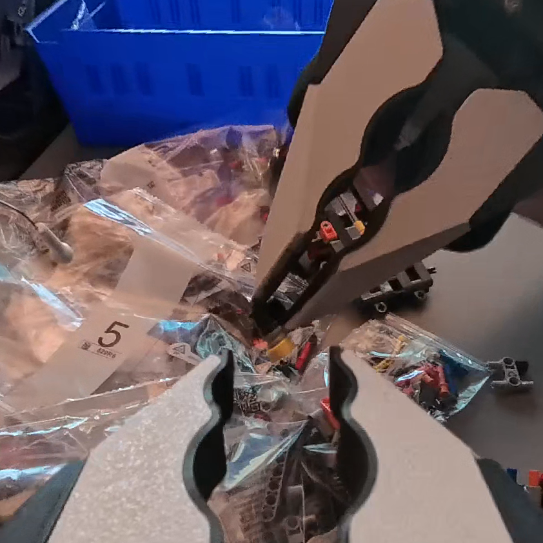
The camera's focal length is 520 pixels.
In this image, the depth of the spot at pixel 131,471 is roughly 85 mm.
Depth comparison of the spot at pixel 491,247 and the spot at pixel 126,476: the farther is the spot at pixel 491,247.
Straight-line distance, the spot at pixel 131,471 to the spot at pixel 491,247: 392 mm.
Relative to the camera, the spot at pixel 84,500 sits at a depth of 78 mm.
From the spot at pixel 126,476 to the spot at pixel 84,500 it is 8 mm.
